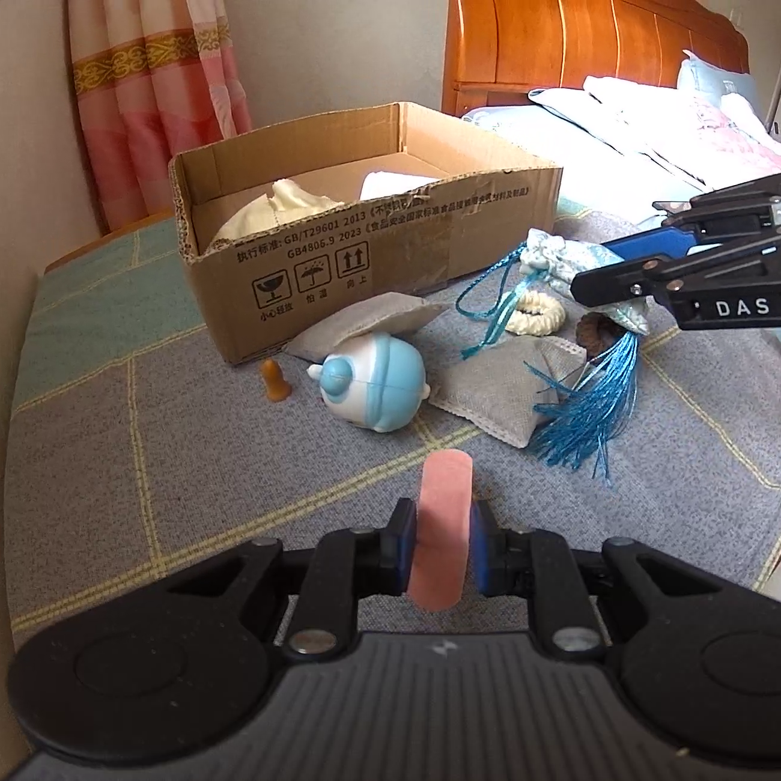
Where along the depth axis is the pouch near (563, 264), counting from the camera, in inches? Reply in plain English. The pouch near (563, 264) appears at a camera distance of 8.2 inches.
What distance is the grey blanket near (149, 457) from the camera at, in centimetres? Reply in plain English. The grey blanket near (149, 457) sits 20.2 centimetres from the camera.
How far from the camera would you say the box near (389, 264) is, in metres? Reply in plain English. The box near (389, 264) sits 0.258 metres from the camera.
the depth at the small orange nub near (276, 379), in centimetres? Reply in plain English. Seen from the camera, the small orange nub near (276, 379) lies at a depth of 22.2 centimetres.
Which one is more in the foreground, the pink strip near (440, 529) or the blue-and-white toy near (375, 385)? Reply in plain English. Of the pink strip near (440, 529) and the blue-and-white toy near (375, 385), the lower depth value goes to the pink strip.
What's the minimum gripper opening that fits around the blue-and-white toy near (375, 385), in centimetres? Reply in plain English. A grasp on the blue-and-white toy near (375, 385) requires a jaw opening of about 4.9 centimetres.
